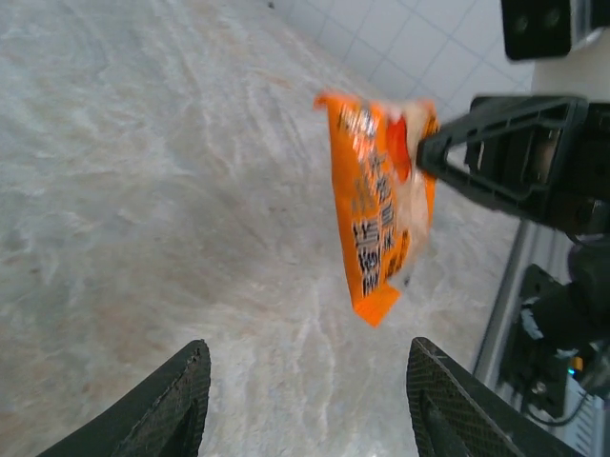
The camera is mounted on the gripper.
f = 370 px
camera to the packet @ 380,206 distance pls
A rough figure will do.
Roughly 6 inches from the viewpoint.
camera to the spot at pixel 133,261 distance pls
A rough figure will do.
Roughly 12 inches from the viewpoint.
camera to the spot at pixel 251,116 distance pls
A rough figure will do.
Roughly 18 inches from the viewpoint.
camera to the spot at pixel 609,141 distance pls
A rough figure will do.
Roughly 7 inches from the viewpoint.
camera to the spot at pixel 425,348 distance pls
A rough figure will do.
Roughly 3 inches from the viewpoint.
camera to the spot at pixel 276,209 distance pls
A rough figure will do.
Roughly 15 inches from the viewpoint.
